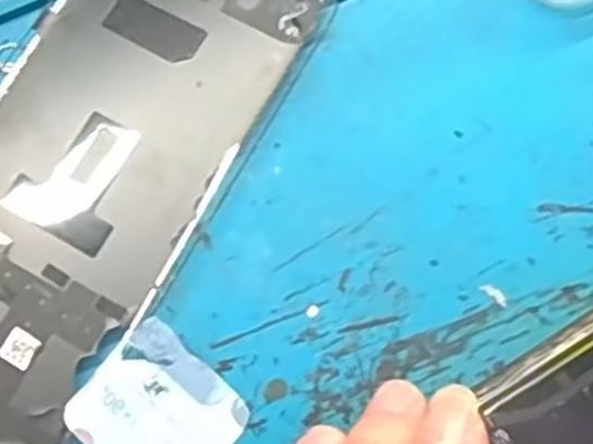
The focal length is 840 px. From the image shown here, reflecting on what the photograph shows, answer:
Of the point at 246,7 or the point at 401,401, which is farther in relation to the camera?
the point at 246,7

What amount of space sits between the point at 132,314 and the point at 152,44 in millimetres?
76

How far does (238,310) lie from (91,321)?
3.7cm

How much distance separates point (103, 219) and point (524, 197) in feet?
0.367

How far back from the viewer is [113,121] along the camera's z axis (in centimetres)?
22.4

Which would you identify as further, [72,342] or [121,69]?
[121,69]

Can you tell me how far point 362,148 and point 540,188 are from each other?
1.90 inches

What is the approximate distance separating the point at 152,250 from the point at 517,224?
96 mm

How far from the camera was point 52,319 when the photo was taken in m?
0.208

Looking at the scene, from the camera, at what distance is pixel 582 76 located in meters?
0.242

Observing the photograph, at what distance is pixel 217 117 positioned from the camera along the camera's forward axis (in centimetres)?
22.7

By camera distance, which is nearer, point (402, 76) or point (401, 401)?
point (401, 401)

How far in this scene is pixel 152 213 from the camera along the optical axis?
0.717 feet

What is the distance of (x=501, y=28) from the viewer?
0.245m

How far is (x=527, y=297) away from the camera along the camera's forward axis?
22.4 cm

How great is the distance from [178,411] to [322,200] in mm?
67

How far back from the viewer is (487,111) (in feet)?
0.779

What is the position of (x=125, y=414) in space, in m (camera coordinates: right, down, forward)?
(-0.041, 0.047, 0.202)

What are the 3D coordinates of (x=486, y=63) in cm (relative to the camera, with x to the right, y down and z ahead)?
(5.3, -4.5, 24.2)

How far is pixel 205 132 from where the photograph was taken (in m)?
0.226

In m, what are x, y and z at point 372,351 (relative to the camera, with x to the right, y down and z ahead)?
(0.019, 0.032, 0.217)
